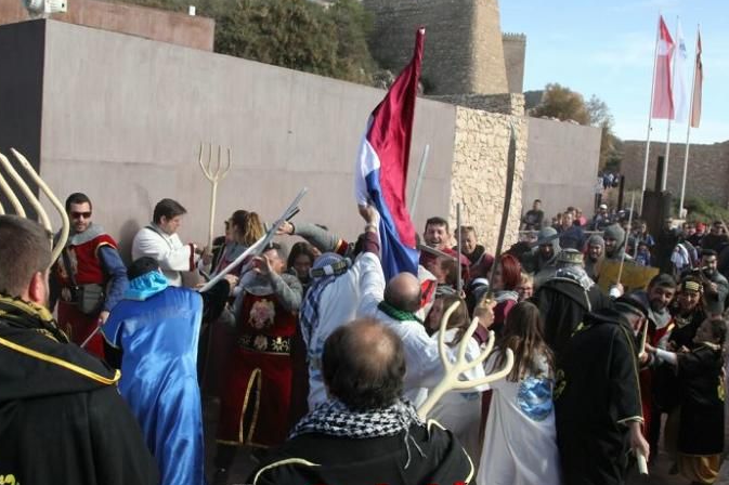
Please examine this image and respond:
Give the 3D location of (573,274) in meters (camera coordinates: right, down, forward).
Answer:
(1.39, 0.21, 5.32)

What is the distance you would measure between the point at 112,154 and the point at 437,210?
6618 mm

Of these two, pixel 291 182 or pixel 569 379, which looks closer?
pixel 569 379

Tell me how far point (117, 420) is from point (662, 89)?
805 inches

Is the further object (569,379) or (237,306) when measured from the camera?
(237,306)

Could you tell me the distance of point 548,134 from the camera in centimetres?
1730

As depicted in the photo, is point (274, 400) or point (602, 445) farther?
point (274, 400)

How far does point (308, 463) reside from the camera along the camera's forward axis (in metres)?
1.92

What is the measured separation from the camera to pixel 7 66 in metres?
6.26

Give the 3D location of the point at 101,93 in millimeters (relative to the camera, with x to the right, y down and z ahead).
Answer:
(-2149, -1216, 6373)

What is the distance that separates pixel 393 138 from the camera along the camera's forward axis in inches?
202

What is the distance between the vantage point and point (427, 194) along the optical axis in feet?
39.0

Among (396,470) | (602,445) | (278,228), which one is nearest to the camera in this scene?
(396,470)

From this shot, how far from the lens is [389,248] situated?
4.81 metres

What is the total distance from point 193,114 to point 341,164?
2605 millimetres

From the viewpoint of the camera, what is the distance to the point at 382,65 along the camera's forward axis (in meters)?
45.8

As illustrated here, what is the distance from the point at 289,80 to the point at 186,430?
17.5 ft

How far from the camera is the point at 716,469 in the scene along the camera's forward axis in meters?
5.77

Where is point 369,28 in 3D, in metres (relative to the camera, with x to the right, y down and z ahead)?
(0.30, -12.49, 46.19)

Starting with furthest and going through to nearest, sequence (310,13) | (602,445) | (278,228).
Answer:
1. (310,13)
2. (278,228)
3. (602,445)

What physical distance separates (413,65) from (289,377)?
221cm

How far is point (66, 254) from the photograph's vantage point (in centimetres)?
568

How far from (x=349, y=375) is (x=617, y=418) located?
2538mm
